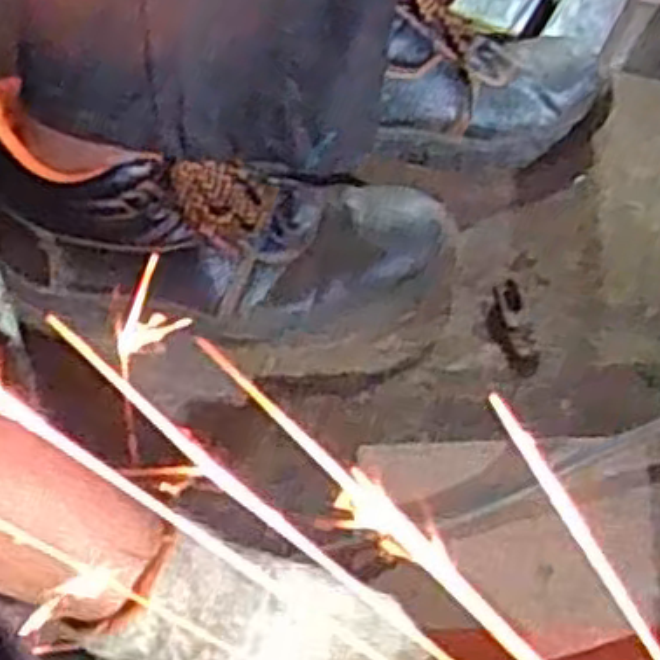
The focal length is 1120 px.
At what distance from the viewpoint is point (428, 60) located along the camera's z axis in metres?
0.69

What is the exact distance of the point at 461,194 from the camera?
721 mm

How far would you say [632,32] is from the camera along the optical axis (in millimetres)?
846

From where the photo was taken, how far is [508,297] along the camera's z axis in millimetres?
638

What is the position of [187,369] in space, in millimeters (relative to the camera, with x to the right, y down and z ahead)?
(-80, 22, 643)

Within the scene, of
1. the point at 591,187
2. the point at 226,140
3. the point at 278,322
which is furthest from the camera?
the point at 591,187

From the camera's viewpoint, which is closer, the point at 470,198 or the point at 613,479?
the point at 613,479

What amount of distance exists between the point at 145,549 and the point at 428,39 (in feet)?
1.42

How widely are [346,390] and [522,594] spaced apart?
0.603ft

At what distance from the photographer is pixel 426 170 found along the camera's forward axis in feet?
2.37

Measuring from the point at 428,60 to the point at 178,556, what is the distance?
422 millimetres

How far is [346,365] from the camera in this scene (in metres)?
0.64

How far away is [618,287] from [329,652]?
1.163 ft

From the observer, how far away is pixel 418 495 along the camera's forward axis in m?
0.52

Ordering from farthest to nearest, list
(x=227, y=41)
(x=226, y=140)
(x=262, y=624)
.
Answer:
(x=226, y=140) > (x=227, y=41) > (x=262, y=624)

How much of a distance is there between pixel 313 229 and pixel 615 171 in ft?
0.71

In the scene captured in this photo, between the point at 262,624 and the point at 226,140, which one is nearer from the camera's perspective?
the point at 262,624

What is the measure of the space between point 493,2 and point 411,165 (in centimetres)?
18.3

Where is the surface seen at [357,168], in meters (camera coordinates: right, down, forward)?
(0.018, -0.105, 0.728)

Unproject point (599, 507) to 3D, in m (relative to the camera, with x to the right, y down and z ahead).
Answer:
(0.119, 0.078, 0.495)

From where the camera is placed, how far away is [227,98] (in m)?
0.50

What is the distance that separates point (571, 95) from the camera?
28.71 inches

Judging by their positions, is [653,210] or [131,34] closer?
[131,34]
